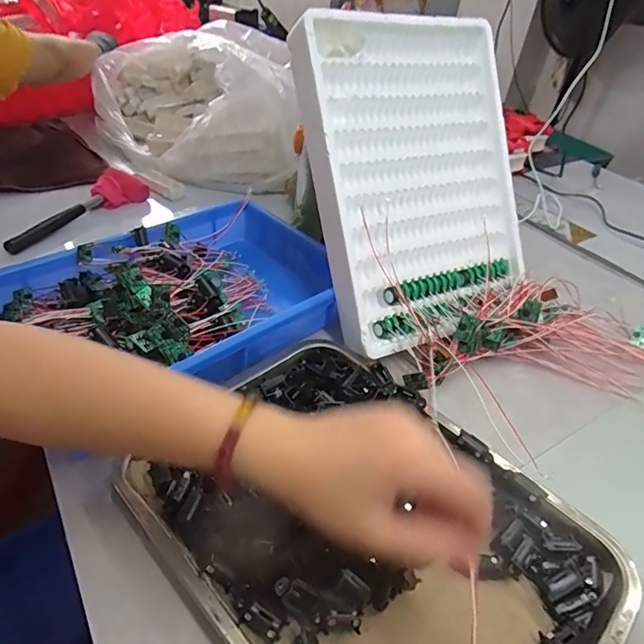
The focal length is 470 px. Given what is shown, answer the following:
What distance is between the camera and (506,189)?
1.912 ft

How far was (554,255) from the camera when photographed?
2.443ft

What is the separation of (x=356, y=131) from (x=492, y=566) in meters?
0.42

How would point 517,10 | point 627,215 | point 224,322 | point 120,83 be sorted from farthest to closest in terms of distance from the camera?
point 517,10 > point 120,83 > point 627,215 > point 224,322

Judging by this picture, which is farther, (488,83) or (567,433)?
(488,83)

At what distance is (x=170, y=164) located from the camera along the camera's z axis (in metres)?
0.82

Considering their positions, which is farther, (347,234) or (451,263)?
(451,263)

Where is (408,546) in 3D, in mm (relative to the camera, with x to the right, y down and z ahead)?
(46, 119, 244)

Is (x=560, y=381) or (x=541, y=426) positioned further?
(x=560, y=381)

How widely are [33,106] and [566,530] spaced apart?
1.05 metres

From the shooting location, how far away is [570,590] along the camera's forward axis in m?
0.33

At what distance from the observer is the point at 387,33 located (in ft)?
1.68

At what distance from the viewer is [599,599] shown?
0.33 metres

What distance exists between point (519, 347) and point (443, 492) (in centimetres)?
34.4

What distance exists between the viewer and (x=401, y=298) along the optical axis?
519 millimetres

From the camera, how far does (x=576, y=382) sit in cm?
53.0

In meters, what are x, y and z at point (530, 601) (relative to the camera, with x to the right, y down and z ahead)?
(0.148, 0.199, 0.329)

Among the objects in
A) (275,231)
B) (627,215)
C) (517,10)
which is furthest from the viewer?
(517,10)

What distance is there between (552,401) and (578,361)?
0.08 meters

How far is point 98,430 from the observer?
27.4 centimetres

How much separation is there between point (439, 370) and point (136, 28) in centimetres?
143.1

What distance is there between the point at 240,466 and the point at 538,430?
13.29 inches

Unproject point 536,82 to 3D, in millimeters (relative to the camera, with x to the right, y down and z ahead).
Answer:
(1062, -1184, 2393)
